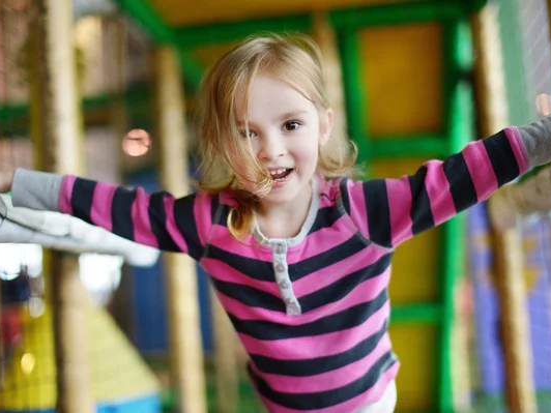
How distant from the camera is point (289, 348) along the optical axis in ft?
2.62

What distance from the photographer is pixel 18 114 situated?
2.10 meters

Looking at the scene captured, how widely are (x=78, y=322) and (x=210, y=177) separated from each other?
31cm

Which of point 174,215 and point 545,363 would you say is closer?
point 174,215

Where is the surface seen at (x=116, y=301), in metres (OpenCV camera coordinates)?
(-0.92, 0.55, 3.23)

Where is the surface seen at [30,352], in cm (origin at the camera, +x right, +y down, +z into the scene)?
(-50, 30, 114)

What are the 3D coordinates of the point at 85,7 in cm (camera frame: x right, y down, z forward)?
(-59, -62, 174)

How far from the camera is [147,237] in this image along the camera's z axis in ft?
2.66

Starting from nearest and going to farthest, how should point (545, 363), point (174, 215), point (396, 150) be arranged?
point (174, 215) < point (396, 150) < point (545, 363)

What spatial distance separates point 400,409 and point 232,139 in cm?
160

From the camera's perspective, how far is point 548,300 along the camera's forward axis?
7.82 ft

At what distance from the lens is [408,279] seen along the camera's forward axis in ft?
6.33

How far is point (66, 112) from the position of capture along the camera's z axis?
0.91m

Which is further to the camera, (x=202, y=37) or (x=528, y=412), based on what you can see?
(x=202, y=37)

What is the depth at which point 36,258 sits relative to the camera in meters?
2.34

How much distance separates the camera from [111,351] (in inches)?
50.8

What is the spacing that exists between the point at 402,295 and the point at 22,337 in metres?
1.22

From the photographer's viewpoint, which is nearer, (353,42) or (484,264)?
(353,42)

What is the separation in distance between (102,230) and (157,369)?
7.56 ft

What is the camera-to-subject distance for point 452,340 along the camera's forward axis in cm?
193

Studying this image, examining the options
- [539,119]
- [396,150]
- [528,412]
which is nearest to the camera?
[539,119]

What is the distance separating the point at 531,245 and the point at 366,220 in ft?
6.14

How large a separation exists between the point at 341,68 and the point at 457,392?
48.9 inches
